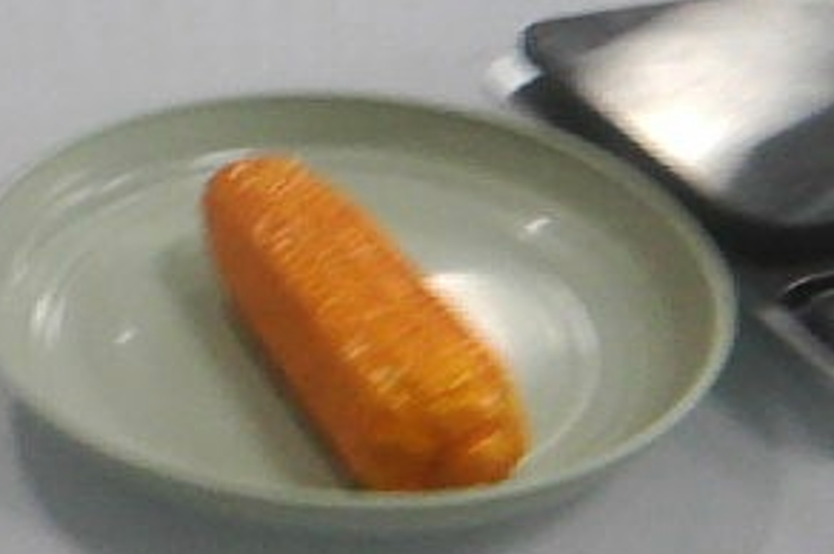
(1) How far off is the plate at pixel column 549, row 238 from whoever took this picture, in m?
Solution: 0.415 meters or so.
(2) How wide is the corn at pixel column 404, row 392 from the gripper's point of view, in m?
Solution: 0.042 meters wide.
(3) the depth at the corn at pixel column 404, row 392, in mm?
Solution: The camera is 303 millimeters from the corn at pixel column 404, row 392.
